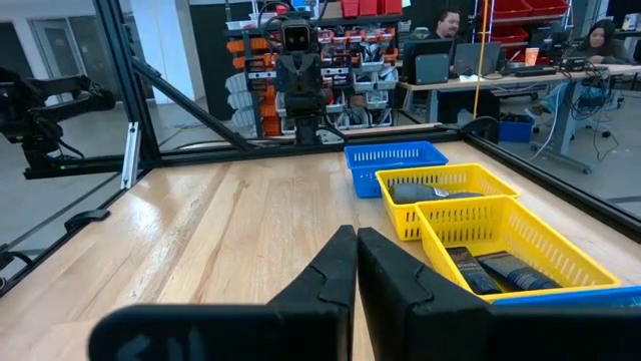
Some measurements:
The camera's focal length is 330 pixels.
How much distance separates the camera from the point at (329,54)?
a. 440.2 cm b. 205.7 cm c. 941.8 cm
b.
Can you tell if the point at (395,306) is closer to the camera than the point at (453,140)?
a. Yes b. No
a.
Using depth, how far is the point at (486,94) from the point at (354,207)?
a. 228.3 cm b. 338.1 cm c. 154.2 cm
a.
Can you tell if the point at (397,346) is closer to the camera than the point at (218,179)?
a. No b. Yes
b.
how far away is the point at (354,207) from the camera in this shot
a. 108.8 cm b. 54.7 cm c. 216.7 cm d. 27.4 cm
b.
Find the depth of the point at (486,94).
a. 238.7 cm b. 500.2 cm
a.
